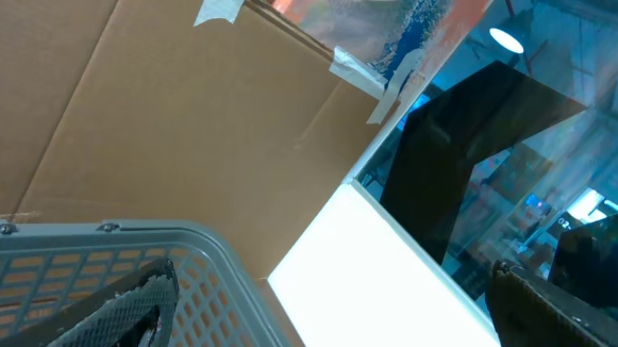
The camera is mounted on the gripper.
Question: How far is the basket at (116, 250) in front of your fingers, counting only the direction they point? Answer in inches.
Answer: 10.7 in from the fingertips.

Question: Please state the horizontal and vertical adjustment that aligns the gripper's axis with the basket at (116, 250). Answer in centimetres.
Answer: Go 27.5 cm left and 23.1 cm down.

